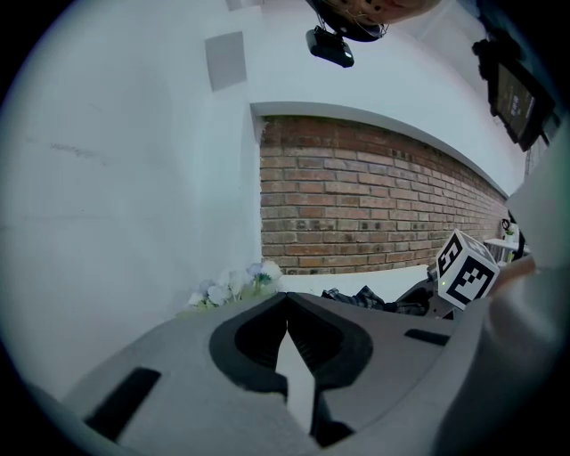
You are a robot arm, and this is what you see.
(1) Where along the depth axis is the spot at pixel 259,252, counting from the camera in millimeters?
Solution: 616 millimetres
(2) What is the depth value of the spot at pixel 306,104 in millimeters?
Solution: 443 millimetres
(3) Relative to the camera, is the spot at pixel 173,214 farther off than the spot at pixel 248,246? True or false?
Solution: False
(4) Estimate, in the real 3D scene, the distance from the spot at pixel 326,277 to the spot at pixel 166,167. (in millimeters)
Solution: 560 millimetres
